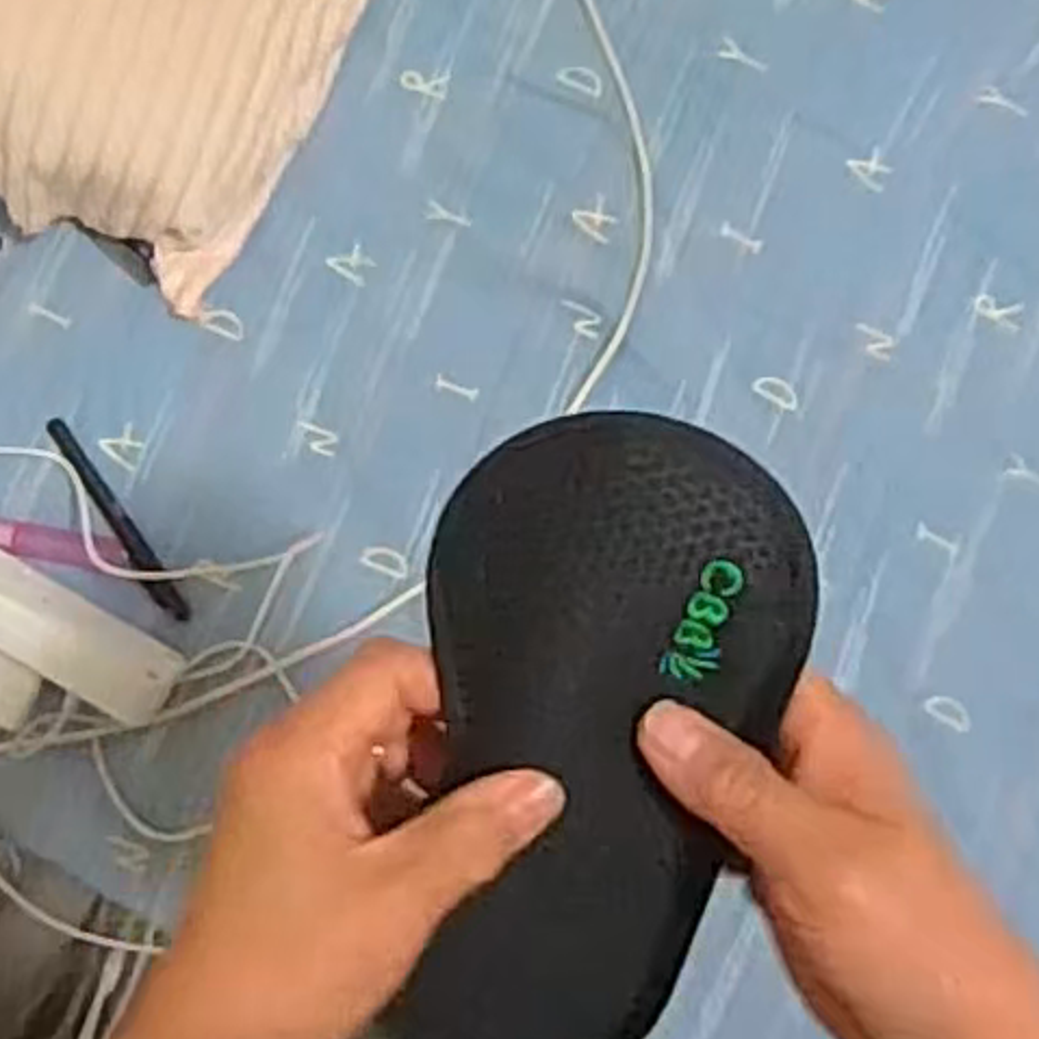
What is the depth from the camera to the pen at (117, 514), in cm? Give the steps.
Edge pixels: (46, 422), (185, 623)
True size parallel to the image plane ≈ 14.1 cm
Size in pixels = √((185 − 46)² + (623 − 422)²) = 244 px
Focal length ≈ 1290 px
Depth = focal length × true size ÷ size in pixels = 1290 × 14.1 ÷ 244 = 74.5 cm
